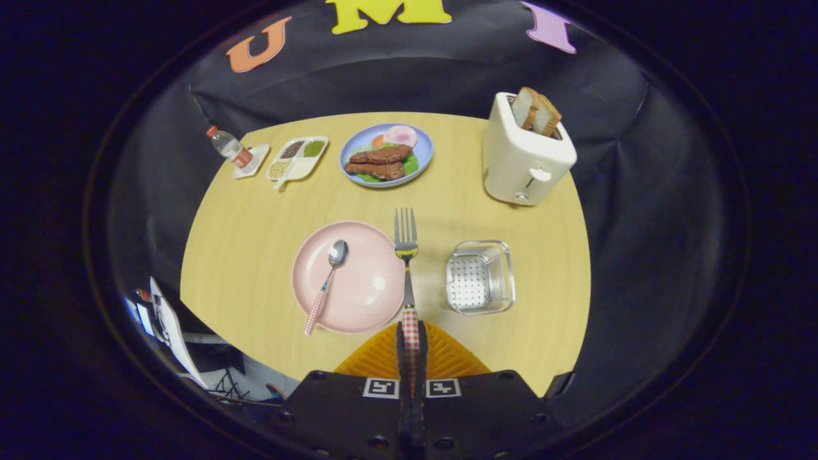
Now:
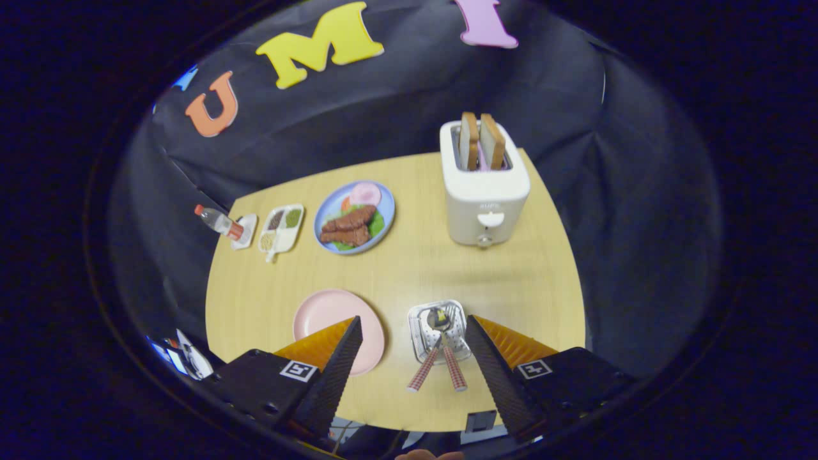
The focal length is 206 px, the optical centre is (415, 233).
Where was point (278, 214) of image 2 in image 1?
[297, 144]
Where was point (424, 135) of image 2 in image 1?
[463, 101]
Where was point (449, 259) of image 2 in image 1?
[480, 211]
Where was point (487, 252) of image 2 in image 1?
[517, 211]
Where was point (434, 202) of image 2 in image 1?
[470, 157]
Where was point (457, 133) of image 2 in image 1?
[510, 102]
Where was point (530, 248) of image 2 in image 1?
[552, 218]
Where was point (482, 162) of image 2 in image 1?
[535, 128]
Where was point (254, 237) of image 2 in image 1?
[262, 165]
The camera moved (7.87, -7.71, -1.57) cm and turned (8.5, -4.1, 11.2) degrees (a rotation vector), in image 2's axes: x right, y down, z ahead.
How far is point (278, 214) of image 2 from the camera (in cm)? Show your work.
Match in image 1: (297, 144)
Lens distortion: too large to triangulate
Estimated depth ≈ 51.4 cm
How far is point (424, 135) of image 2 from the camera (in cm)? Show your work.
Match in image 1: (463, 101)
Lens distortion: too large to triangulate
Estimated depth ≈ 57.7 cm
